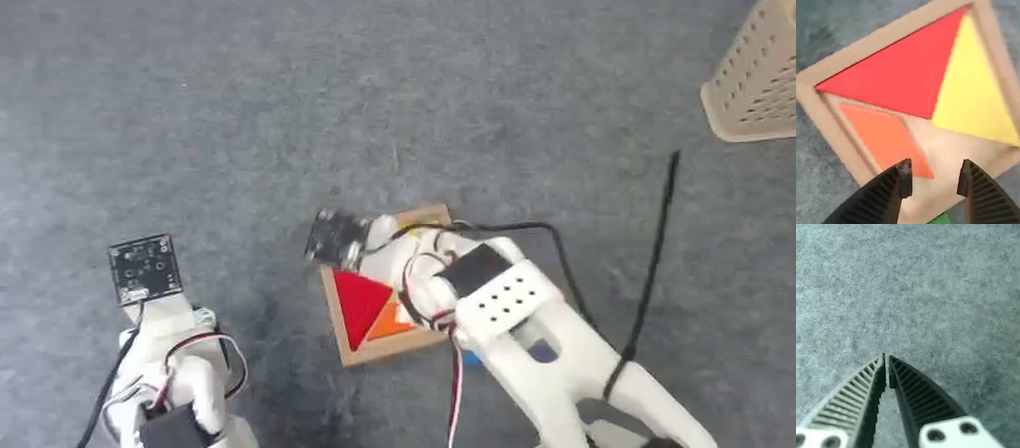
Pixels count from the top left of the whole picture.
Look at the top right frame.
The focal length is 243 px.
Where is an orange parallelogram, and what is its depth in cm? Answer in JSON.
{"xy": [885, 139], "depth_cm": 15.1}
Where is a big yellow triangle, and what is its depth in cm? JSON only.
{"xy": [976, 102], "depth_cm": 16.1}
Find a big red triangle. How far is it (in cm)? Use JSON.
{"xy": [901, 80], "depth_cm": 14.5}
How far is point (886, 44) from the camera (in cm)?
13.8
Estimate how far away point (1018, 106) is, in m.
0.173
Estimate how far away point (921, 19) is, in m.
0.140
